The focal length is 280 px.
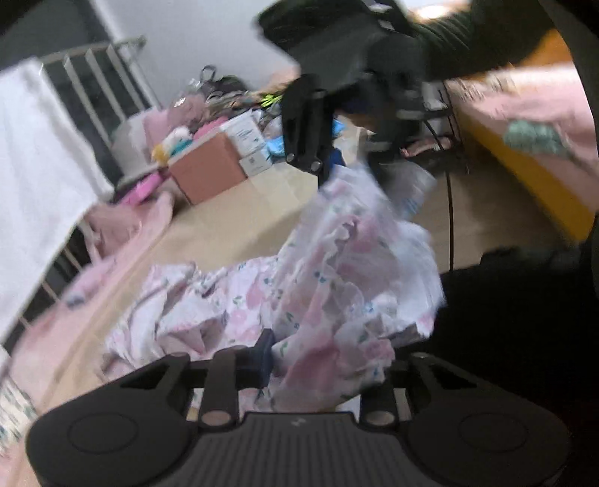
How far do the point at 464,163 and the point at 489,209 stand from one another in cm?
50.1

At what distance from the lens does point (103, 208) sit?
0.665 meters

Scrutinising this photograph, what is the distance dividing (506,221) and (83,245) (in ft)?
5.381

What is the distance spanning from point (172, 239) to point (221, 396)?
53.9 cm

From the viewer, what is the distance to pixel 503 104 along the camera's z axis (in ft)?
2.662

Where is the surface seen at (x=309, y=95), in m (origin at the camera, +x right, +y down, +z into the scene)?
(0.007, -0.116, 0.161)

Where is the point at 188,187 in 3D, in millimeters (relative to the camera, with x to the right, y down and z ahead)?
(-284, -209, 654)

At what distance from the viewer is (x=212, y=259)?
1.135 feet

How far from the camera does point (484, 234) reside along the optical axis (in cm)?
98.2

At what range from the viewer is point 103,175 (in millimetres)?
721

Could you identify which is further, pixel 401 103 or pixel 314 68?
pixel 314 68

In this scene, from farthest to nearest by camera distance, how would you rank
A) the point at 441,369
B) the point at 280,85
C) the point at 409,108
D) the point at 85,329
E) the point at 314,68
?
1. the point at 280,85
2. the point at 85,329
3. the point at 314,68
4. the point at 409,108
5. the point at 441,369

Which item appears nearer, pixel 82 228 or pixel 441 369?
pixel 441 369

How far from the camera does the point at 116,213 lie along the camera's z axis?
27.05 inches

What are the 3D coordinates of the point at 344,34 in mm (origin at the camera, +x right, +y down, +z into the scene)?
(30, -157, 135)

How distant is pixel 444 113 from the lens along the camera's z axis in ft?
3.937

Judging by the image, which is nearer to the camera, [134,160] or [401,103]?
[401,103]

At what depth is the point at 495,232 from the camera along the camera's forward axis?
3.143 feet

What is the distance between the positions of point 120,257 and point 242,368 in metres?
0.742

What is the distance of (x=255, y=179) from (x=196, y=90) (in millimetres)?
422

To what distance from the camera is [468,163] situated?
1.393m

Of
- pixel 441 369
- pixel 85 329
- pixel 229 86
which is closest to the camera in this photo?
pixel 441 369

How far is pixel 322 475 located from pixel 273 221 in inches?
12.80
